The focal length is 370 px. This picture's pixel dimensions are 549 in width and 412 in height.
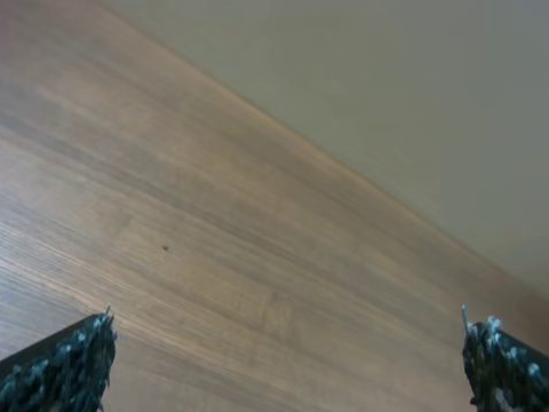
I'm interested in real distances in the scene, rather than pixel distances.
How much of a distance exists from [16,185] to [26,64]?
160 millimetres

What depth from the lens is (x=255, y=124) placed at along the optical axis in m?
0.557

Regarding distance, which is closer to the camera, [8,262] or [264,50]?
[8,262]

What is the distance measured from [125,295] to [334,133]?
1.288 ft

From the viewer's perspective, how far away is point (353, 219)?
1.799 ft

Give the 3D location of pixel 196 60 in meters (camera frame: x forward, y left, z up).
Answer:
(0.553, 0.115, 0.215)

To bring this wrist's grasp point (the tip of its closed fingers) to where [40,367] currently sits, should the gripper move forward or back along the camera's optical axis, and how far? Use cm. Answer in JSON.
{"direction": "back", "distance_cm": 2.4}

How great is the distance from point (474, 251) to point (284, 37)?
0.514m

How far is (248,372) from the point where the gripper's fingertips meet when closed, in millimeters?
273

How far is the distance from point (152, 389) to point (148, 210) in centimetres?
16.9

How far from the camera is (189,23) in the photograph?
519 mm

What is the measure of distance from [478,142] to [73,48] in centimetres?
56.1

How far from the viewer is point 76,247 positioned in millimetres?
326

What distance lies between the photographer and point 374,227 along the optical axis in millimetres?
564

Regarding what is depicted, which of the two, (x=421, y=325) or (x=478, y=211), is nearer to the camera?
(x=421, y=325)

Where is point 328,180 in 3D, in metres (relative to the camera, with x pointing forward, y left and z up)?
(0.572, -0.085, 0.040)

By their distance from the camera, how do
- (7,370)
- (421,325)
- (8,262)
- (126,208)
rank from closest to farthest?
(7,370)
(8,262)
(126,208)
(421,325)

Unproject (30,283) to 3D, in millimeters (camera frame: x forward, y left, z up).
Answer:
(294, 188, -60)

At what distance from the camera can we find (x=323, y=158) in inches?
23.51

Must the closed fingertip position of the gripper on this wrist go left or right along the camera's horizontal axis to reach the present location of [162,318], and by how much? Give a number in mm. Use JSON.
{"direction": "left", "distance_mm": 102}

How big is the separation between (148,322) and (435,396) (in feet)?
1.140

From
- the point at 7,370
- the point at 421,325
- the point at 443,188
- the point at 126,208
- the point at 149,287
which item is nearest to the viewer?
the point at 7,370

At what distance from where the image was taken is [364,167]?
2.015 feet

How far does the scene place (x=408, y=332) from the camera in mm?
473

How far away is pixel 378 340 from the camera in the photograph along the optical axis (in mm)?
438

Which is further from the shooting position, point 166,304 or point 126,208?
point 126,208

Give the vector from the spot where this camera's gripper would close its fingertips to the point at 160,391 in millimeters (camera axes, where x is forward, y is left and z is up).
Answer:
(201, 94, -113)
